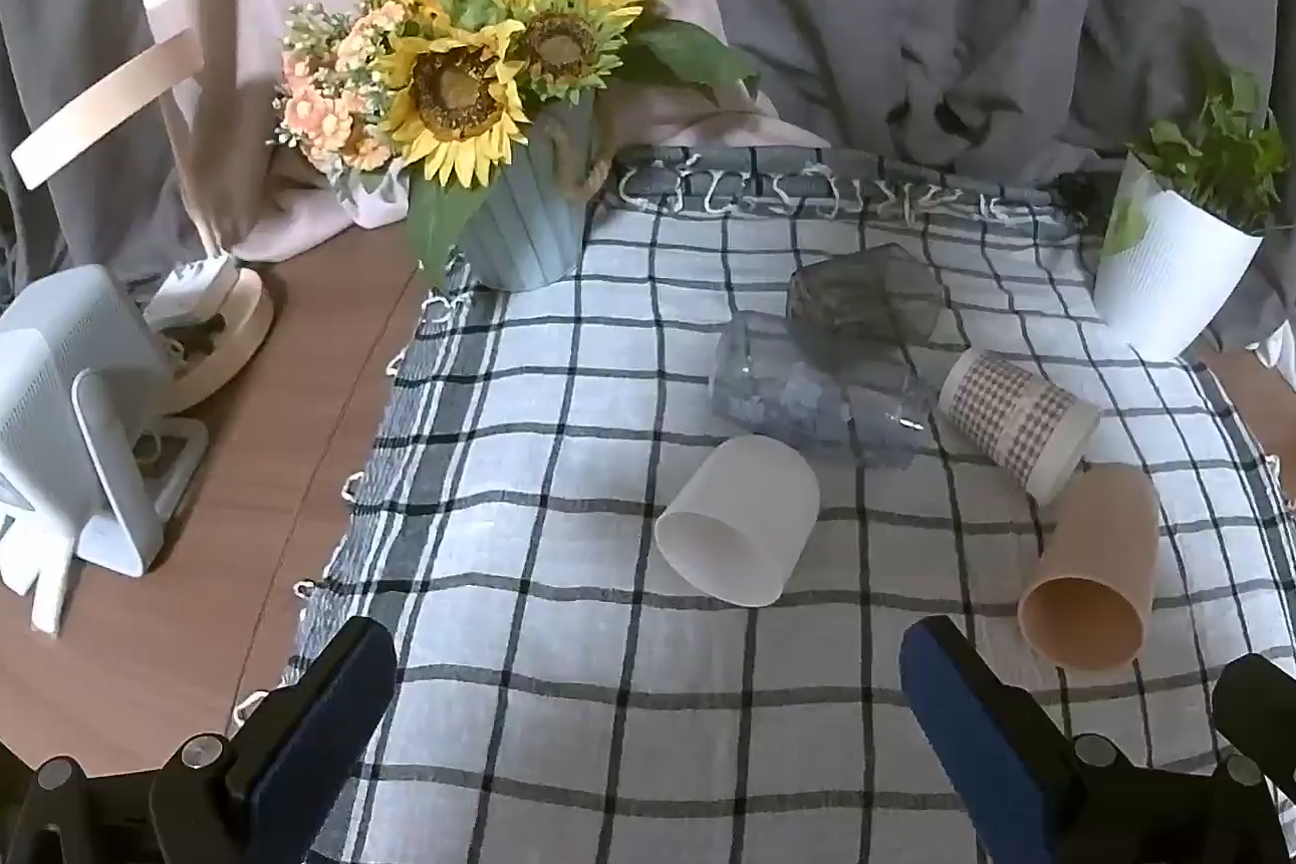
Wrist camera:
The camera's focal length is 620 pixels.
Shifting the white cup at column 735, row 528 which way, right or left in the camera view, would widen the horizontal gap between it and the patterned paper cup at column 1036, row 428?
Left.
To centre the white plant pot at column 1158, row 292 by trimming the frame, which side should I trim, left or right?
Left.
